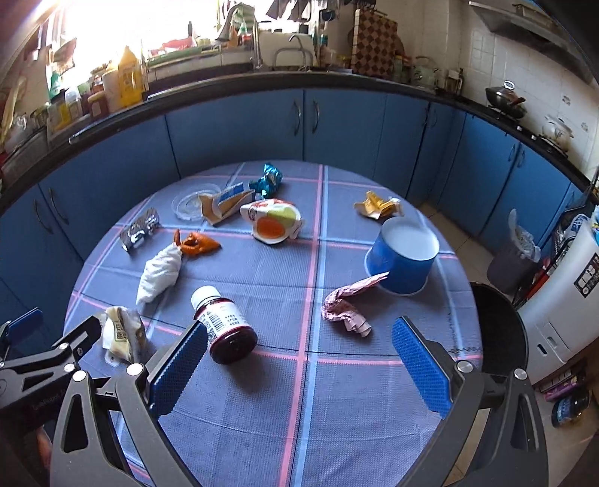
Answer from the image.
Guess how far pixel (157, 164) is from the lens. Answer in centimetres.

44.4 centimetres.

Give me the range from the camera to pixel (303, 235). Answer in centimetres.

Its depth is about 30.5 centimetres.

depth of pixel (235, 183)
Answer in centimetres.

Somewhere near 39.9 centimetres.

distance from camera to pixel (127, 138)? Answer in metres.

Pixel (127, 138) sits about 0.356 metres away.

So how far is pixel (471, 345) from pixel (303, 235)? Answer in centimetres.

Estimated: 25.5 centimetres.

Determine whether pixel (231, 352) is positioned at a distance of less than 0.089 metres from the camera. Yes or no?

No

